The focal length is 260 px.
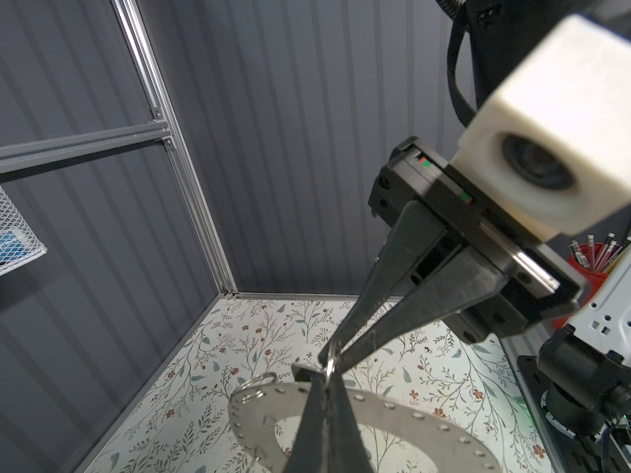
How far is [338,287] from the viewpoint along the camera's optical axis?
0.766 metres

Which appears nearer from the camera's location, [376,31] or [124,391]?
[376,31]

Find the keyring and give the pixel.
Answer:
(330,365)

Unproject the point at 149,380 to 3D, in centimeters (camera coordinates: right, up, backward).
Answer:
(-36.9, -30.0, -60.7)

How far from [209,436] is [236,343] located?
0.191 meters

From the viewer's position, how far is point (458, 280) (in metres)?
0.107

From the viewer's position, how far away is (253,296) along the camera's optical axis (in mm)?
778

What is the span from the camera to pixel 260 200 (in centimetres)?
70.5

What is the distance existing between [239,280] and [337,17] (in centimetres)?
68.4

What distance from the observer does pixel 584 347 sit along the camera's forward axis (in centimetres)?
31.6

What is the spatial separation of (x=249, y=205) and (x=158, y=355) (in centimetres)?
39.8

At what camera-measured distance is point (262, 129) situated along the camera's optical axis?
0.618 metres

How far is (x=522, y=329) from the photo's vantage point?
0.410ft

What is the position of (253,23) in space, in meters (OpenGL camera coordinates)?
(-0.121, 0.393, -0.528)

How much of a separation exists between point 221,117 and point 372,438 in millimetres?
672

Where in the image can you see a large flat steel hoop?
(417, 413)

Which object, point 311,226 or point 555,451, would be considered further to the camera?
point 311,226

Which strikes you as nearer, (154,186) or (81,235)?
(81,235)

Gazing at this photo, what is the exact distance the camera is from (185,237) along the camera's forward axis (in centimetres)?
72.7
